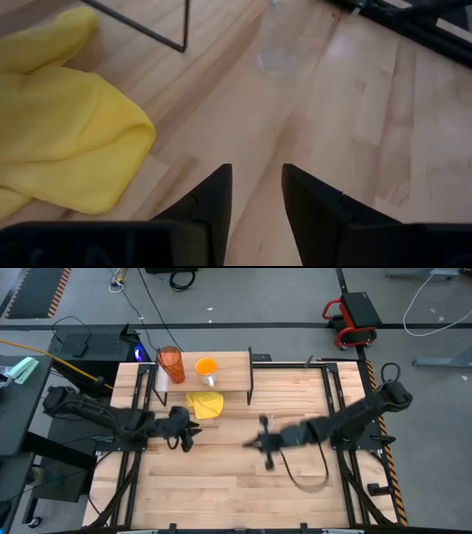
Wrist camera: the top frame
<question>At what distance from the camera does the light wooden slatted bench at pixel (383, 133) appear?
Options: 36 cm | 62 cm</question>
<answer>36 cm</answer>
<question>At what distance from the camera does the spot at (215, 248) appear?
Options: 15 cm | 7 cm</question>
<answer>7 cm</answer>
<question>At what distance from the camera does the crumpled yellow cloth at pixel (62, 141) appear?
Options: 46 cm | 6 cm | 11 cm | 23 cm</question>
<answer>23 cm</answer>
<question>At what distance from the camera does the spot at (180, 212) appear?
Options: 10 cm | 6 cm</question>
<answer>6 cm</answer>
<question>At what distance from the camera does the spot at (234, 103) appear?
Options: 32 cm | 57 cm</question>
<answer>32 cm</answer>
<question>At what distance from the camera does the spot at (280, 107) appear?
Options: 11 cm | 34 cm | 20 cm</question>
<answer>34 cm</answer>
